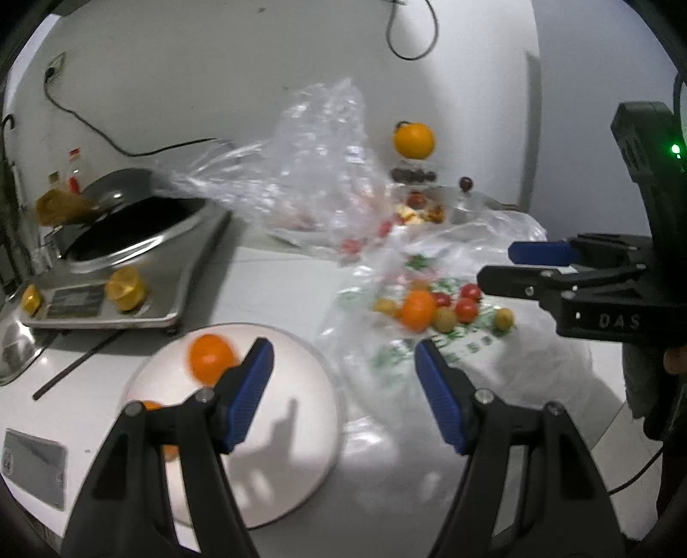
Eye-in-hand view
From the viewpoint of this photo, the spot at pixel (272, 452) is 15 cm away.
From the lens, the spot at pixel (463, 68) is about 53 cm away.
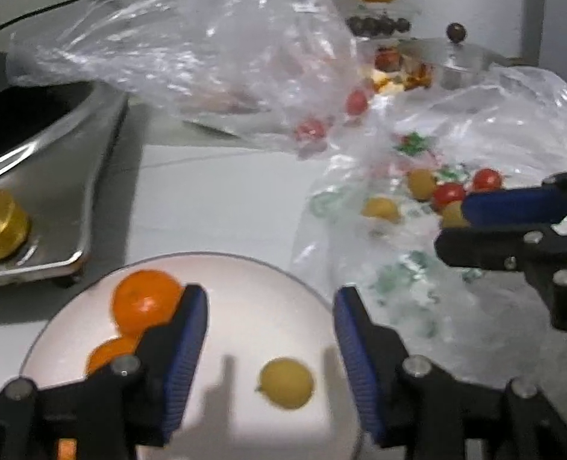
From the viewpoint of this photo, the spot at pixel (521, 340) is 18 cm away.
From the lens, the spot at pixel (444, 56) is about 40 cm away.
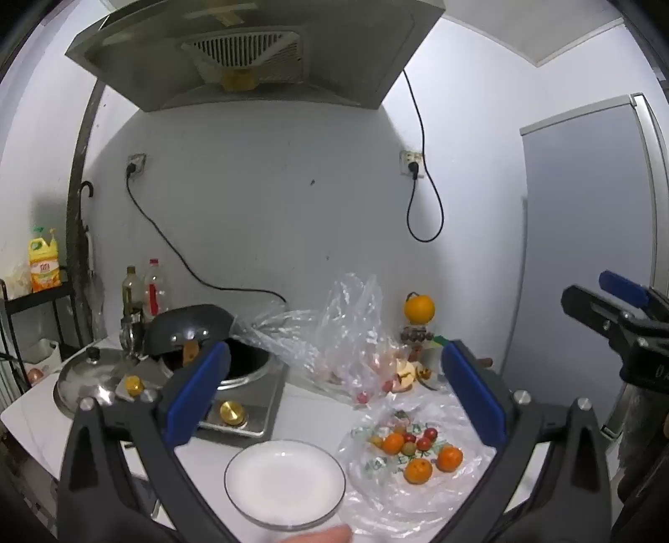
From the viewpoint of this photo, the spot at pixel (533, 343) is 61 cm away.
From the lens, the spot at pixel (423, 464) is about 30 cm away.
